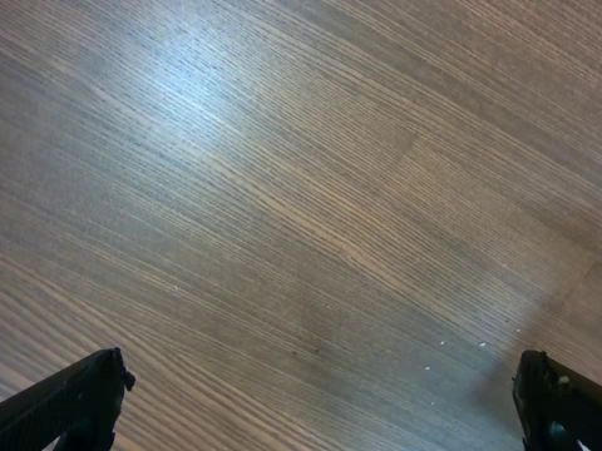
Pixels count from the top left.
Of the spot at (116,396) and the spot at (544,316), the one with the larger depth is the spot at (544,316).
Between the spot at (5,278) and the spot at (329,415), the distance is 10 in.
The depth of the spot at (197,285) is 11 in.
